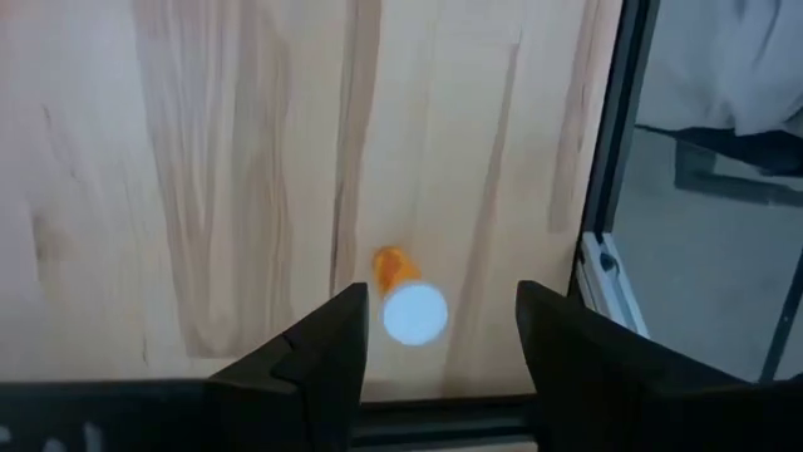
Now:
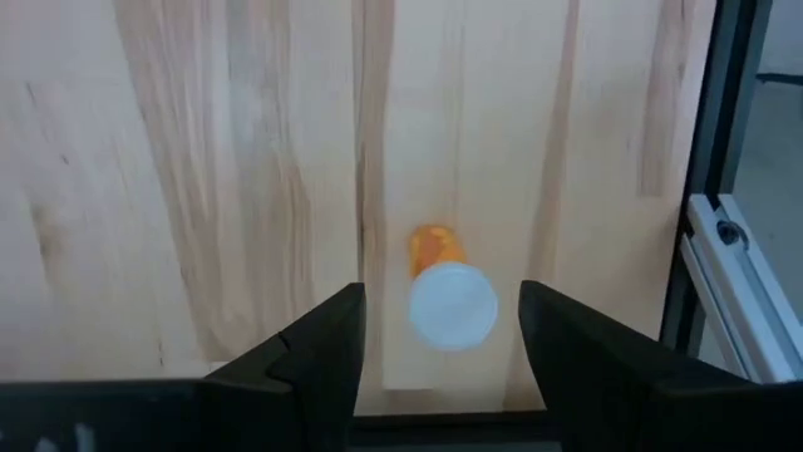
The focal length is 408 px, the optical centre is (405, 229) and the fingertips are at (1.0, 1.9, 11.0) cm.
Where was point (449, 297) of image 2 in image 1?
[413, 306]
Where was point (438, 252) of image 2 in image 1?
[397, 269]
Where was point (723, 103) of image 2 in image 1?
[607, 168]
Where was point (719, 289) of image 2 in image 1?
[599, 305]
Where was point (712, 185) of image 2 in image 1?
[598, 226]
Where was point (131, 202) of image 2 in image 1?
[131, 215]
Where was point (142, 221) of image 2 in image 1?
[141, 232]
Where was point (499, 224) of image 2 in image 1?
[445, 249]
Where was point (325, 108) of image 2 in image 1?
[313, 150]
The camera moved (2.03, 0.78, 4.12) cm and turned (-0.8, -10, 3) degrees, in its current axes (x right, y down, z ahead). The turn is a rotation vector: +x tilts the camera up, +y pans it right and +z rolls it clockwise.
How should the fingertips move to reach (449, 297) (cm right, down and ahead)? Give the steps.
Same point in image 1: (413, 306)
Lens distortion: small
Corrected for the turn = (413, 306) rotated by (0.8, 10, -3) degrees = (489, 299)
Shift in x = 489 - 449 = 40 px
Pixels from centre = 489 - 405 = 84 px
Depth = (focal length * move right - pixels from centre * move ahead) / shift = (408 * 2.03 - 84 * 4.12) / 40 = (828.24 - 346.08) / 40 = 482.16 / 40 = 12.1 cm
Right of the camera = (x - centre x) * depth / focal length = (449 - 405) * 12.1 / 408 = 1.3 cm
Down from the camera = (y - centre y) * depth / focal length = (297 - 229) * 12.1 / 408 = 2.0 cm
Offset = (right, down, depth) - fingertips = (1.3, 2.0, 12.1) - (1.0, 1.9, 11.0) = (0.3, 0.1, 1.1) cm
Between the fingers? maybe
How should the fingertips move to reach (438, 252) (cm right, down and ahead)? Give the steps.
Same point in image 1: (397, 269)
Lens distortion: small
Corrected for the turn = (397, 269) rotated by (0.8, 10, -3) degrees = (471, 262)
Shift in x = 471 - 438 = 33 px
Pixels from centre = 471 - 405 = 66 px
Depth = (focal length * move right - pixels from centre * move ahead) / shift = (408 * 2.03 - 66 * 4.12) / 33 = (828.24 - 271.92) / 33 = 556.32 / 33 = 16.9 cm
Right of the camera = (x - centre x) * depth / focal length = (438 - 405) * 16.9 / 408 = 1.4 cm
Down from the camera = (y - centre y) * depth / focal length = (252 - 229) * 16.9 / 408 = 1.0 cm
Offset = (right, down, depth) - fingertips = (1.4, 1.0, 16.9) - (1.0, 1.9, 11.0) = (0.4, -0.9, 5.9) cm
Between the fingers? no
